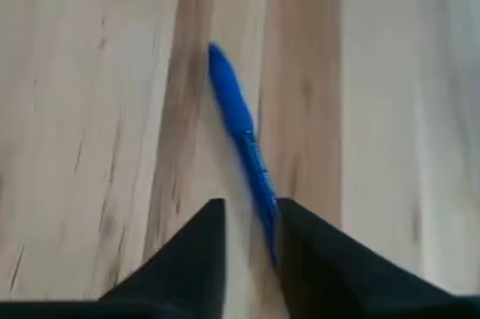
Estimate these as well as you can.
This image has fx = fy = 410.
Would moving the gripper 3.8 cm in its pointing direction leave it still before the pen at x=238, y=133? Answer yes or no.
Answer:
yes
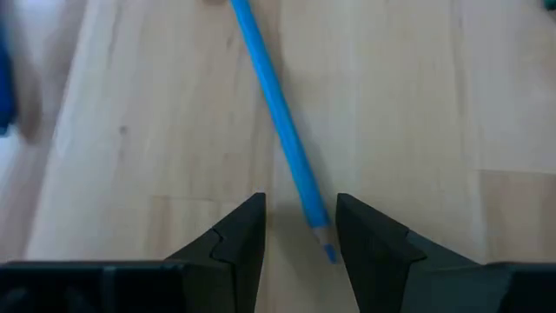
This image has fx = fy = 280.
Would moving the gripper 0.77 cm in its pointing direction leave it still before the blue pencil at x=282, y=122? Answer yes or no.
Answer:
yes
